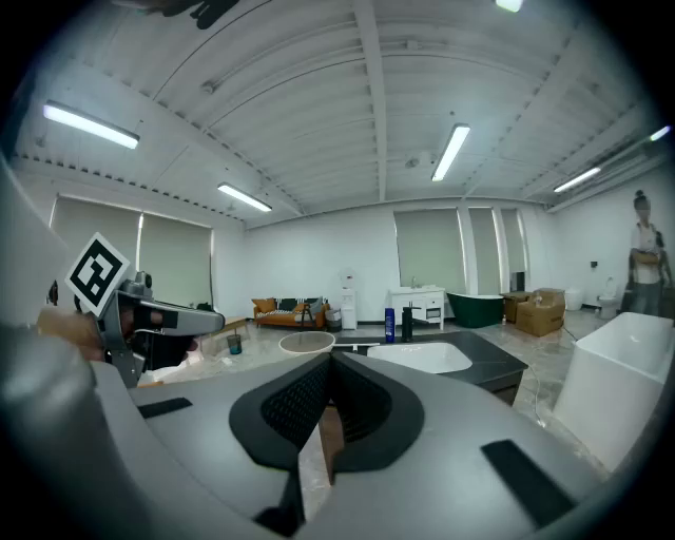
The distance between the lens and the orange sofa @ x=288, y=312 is 11.1 feet.
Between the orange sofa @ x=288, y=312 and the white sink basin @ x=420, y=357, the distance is 10.1 feet.
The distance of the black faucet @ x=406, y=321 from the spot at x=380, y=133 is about 6.4 feet.
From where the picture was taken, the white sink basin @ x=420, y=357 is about 2.2 feet away.
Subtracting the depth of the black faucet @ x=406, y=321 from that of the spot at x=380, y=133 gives 2.1 feet.
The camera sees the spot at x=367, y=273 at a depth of 11.1 feet.
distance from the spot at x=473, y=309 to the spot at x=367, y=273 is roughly 7.1 feet
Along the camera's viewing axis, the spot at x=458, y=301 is 8.1 feet out.
